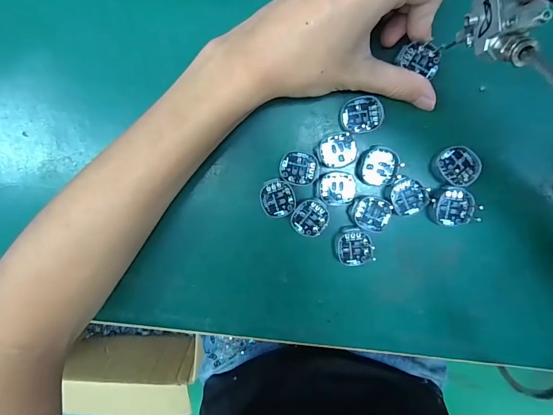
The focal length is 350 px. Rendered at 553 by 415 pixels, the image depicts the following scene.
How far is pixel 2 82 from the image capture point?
25.3cm

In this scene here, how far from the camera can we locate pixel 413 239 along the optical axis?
0.27 m

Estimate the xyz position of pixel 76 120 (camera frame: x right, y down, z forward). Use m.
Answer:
(-0.154, -0.067, 0.257)

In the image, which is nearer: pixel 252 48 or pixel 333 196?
pixel 252 48

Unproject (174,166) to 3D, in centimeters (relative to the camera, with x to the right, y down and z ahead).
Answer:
(-6.3, -2.6, 21.2)

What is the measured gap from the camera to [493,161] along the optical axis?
0.26m

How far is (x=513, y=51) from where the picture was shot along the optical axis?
0.17 metres

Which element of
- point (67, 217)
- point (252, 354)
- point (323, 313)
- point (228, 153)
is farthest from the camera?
point (252, 354)

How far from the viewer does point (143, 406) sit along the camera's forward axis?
0.73 meters

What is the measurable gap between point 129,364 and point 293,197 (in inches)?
33.44

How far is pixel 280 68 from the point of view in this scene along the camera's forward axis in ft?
0.69

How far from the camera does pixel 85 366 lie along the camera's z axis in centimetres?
82.9

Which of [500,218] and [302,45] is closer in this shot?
[302,45]

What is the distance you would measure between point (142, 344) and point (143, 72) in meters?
0.95

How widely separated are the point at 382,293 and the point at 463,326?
0.06 m

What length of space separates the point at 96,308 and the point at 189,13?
0.748 ft

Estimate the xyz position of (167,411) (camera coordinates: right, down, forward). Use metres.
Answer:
(-0.244, 0.455, 0.761)

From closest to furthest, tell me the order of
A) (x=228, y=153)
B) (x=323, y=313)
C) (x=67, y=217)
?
(x=67, y=217), (x=228, y=153), (x=323, y=313)

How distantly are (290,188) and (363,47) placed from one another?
0.333ft

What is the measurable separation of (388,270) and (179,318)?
16.6cm

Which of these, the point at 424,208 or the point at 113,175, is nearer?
the point at 113,175

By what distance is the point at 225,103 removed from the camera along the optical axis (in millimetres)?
207

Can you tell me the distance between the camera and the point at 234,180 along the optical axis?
0.827 feet
